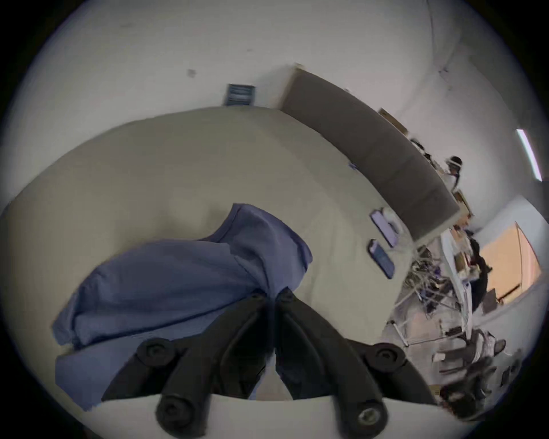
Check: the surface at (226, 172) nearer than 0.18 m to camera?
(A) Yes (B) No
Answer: B
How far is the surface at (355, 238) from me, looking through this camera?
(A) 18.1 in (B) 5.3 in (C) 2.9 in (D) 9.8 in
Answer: A
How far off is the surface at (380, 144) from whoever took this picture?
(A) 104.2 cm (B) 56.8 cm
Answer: B
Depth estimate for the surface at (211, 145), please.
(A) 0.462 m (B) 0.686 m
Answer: A
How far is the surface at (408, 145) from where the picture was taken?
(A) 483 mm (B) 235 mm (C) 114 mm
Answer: A
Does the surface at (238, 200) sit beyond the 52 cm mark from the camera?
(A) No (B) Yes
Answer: A
